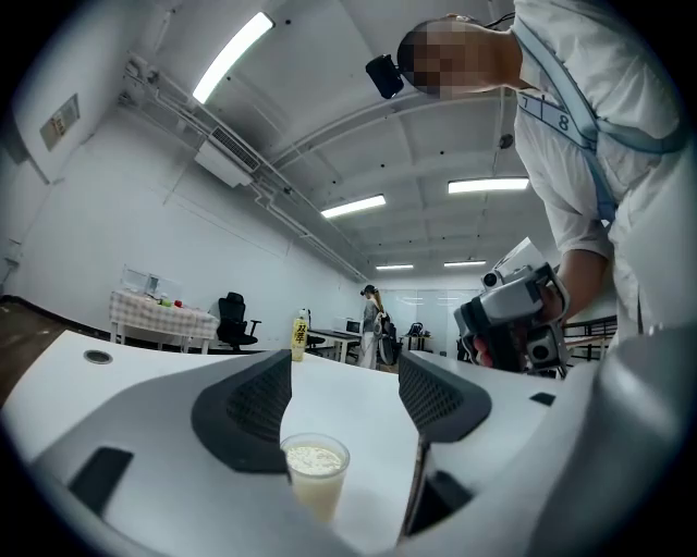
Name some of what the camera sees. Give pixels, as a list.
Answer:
- cup (315,472)

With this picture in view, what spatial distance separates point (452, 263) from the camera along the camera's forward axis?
13.797 ft

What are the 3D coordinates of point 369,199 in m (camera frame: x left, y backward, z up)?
(-0.338, -2.417, 1.215)

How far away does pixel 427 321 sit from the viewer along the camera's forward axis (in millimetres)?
5167

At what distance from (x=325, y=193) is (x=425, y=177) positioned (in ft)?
7.047

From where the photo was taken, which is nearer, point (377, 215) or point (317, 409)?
point (317, 409)

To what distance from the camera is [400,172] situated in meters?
2.623

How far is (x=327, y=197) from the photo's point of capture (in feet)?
11.820

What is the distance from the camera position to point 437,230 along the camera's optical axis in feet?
14.060

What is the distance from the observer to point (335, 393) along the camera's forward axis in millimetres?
388

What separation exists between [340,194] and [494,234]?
454.4 centimetres

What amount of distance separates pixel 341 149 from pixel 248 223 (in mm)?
2203

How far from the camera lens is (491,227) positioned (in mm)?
3595

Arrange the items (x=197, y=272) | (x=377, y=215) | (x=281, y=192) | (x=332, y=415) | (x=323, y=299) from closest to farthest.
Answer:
(x=332, y=415) → (x=197, y=272) → (x=281, y=192) → (x=377, y=215) → (x=323, y=299)

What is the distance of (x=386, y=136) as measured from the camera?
2.040 metres

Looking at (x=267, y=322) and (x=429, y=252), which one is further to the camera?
(x=429, y=252)

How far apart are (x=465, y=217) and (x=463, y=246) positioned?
1.466 m

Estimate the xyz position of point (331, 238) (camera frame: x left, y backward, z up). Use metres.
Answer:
(0.506, -4.971, 1.185)
